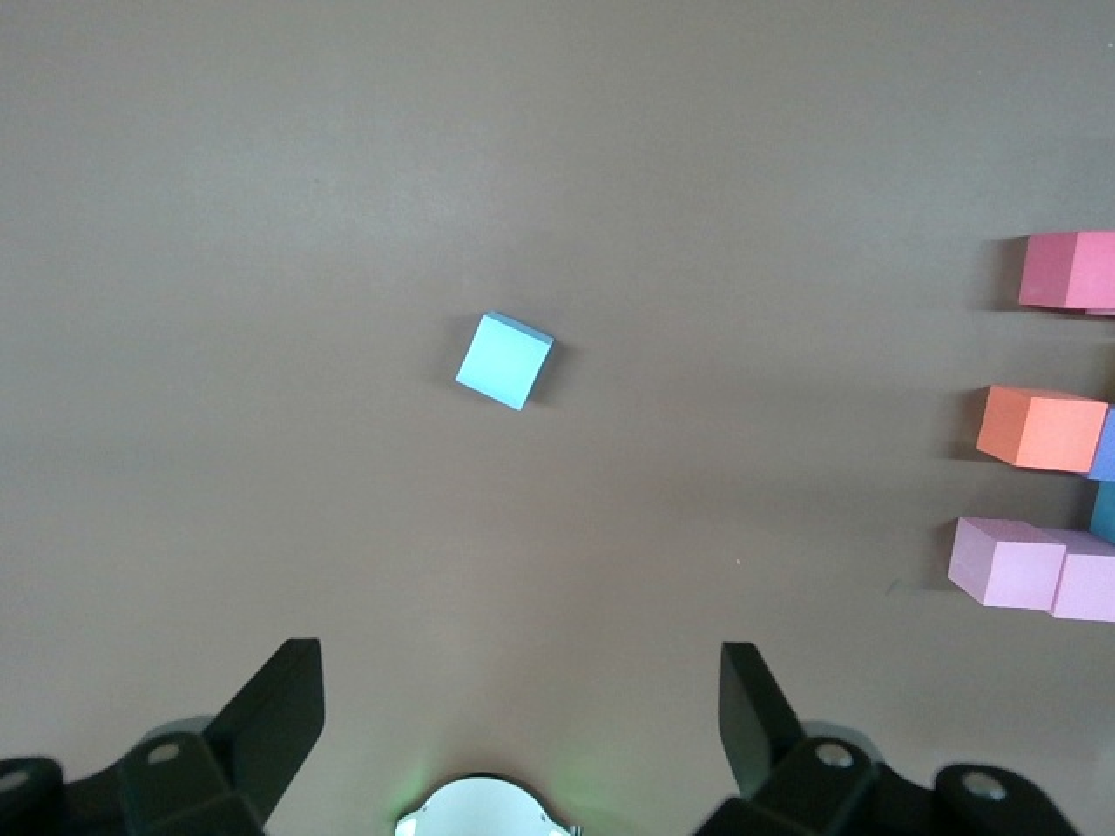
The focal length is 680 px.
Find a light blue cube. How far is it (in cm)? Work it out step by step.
Pixel: (500, 366)
Endpoints: (487, 394), (520, 323)
Size in the image = √((520 − 487)² + (394 − 323)²) = 78 px
Real size ≈ 6.5 cm
Distance = focal length × real size / size in the image = 680 × 6.5 / 78 = 56.7 cm
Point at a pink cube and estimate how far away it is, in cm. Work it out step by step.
Pixel: (1086, 591)
Endpoints: (1079, 532), (1079, 619)
Size in the image = 619 − 532 = 87 px
Real size ≈ 8.0 cm
Distance = focal length × real size / size in the image = 680 × 8.0 / 87 = 62.5 cm
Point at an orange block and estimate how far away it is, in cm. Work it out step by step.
Pixel: (1035, 427)
Endpoints: (1032, 467), (1049, 391)
Size in the image = √((1049 − 1032)² + (467 − 391)²) = 78 px
Real size ≈ 6.4 cm
Distance = focal length × real size / size in the image = 680 × 6.4 / 78 = 55.8 cm
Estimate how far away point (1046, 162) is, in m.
0.565
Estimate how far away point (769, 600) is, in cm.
65.7
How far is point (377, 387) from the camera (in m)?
0.626
